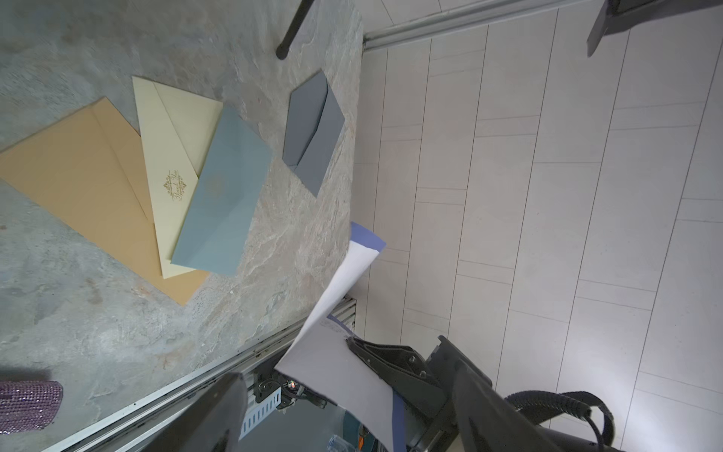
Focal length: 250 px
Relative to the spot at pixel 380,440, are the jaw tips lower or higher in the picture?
higher

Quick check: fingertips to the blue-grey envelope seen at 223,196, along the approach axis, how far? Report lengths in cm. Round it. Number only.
30

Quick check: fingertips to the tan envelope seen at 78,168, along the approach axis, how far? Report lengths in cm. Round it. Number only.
19

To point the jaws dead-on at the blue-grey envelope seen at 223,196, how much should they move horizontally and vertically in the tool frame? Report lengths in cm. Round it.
19 to the left, 3 down

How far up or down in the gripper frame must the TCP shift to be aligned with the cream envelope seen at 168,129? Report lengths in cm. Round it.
6 up

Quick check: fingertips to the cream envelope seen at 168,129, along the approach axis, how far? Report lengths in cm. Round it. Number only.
27

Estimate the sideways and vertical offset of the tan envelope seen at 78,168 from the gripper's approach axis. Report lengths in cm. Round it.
27 to the left, 3 up

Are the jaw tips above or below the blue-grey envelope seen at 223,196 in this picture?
below

